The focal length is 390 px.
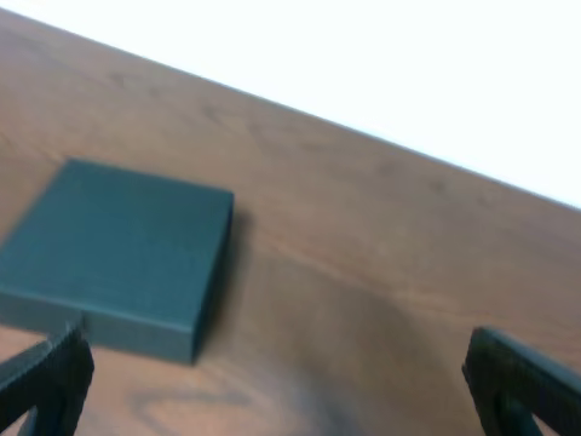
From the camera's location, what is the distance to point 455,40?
24.27 inches

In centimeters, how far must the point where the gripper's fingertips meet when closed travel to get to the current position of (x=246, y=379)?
33.2

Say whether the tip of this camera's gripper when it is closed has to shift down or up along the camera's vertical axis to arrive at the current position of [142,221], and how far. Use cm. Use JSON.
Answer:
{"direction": "up", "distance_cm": 3.1}

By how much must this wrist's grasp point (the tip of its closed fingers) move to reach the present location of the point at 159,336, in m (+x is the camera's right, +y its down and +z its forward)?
(-0.114, 0.072, 0.253)

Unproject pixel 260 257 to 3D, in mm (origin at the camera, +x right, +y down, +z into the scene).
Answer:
(-38, 51, 504)

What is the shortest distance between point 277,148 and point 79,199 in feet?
1.122

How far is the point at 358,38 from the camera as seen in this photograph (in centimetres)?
65.5

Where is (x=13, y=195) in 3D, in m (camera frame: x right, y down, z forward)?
(-0.363, -0.029, 0.497)

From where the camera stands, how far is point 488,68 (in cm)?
62.5

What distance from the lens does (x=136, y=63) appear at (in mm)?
771

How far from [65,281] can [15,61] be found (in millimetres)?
591

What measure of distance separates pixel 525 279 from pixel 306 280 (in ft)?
1.043

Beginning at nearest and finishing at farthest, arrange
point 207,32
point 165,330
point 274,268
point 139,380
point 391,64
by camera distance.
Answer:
point 165,330 → point 139,380 → point 274,268 → point 391,64 → point 207,32

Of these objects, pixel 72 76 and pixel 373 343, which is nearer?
pixel 373 343

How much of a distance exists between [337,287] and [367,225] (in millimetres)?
125

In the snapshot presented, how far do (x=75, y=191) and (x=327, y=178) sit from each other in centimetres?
36.6

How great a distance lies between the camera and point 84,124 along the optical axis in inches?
24.31

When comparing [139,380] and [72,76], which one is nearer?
[139,380]

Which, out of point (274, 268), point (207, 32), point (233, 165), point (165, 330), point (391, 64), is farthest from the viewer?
point (207, 32)

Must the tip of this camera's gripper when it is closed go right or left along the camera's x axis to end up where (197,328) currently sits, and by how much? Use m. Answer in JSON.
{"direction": "left", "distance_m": 0.082}

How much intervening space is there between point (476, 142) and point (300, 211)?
1.178 ft

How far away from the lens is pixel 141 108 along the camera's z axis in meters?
0.672

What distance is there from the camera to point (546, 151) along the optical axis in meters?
0.674

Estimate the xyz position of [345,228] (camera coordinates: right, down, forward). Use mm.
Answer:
(78, 15, 567)

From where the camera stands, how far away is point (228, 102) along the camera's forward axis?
73.4cm

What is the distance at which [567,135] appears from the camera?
649 mm

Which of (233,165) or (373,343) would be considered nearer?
(373,343)
